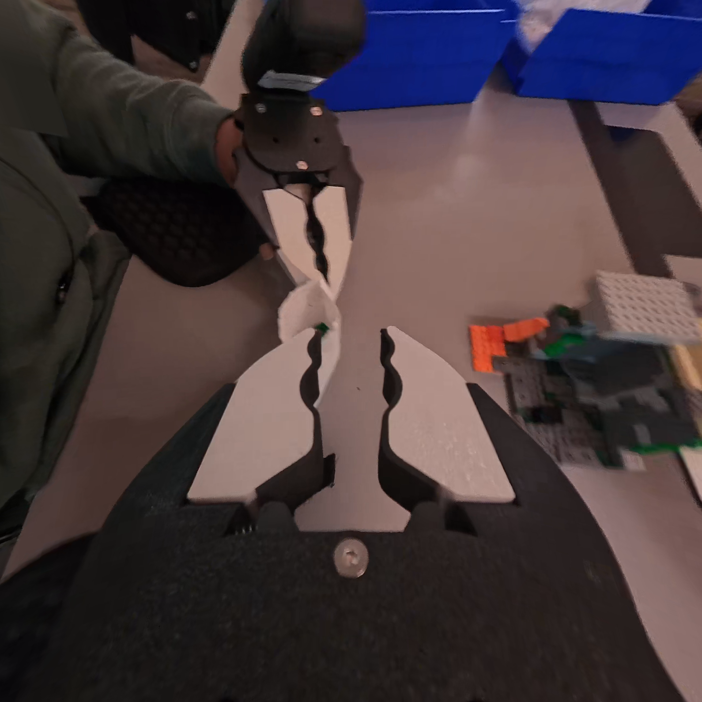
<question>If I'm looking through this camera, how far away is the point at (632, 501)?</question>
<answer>24.7 cm</answer>
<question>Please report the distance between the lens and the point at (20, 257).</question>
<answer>19.5 cm</answer>
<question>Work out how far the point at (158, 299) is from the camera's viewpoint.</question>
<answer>28.1 cm</answer>
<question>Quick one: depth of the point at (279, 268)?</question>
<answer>30.7 cm</answer>
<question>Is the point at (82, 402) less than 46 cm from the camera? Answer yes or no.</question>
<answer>yes</answer>
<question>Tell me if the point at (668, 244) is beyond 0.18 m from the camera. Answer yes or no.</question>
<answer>yes</answer>
